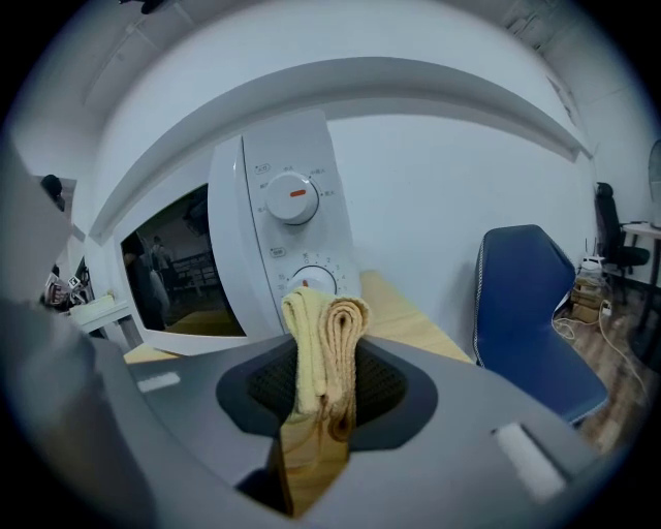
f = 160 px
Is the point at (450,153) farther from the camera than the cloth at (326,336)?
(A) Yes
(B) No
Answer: A
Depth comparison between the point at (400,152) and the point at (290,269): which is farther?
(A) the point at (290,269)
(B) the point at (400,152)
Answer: B
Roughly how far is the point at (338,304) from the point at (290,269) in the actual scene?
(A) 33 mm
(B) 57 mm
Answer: B
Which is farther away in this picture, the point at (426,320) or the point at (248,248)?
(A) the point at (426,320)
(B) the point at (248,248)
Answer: A
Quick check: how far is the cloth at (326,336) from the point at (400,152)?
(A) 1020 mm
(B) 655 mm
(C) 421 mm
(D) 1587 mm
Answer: B
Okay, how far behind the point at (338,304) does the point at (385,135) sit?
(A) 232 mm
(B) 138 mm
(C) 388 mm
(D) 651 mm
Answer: C
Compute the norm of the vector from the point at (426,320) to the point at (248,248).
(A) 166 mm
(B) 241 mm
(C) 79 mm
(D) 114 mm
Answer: B
